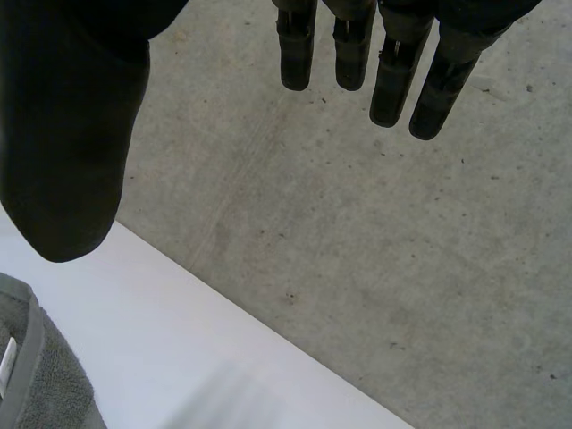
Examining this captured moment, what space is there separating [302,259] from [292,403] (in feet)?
0.808

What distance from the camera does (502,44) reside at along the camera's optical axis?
0.570 m

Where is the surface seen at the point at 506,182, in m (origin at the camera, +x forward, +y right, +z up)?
(0.577, 0.369, 0.048)

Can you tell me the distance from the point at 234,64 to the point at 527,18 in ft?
1.653

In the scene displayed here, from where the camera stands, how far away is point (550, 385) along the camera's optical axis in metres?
0.572

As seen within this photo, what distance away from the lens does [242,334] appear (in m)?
0.605

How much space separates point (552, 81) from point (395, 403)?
23.75 inches

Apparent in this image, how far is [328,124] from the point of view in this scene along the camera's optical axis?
2.120ft

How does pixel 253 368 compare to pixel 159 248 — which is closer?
pixel 253 368

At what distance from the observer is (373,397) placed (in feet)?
2.100

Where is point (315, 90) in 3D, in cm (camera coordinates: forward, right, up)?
(65.0, 5.9, 22.3)

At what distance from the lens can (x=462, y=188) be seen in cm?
59.4

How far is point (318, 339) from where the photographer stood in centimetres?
66.2

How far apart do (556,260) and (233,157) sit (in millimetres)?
584

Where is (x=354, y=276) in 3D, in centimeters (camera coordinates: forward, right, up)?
(64.3, 13.0, -11.9)

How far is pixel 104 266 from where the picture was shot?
1.867 ft

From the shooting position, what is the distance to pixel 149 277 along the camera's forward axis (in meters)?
0.611

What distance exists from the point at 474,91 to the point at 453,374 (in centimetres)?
48.5

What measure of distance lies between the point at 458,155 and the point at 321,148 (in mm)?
234
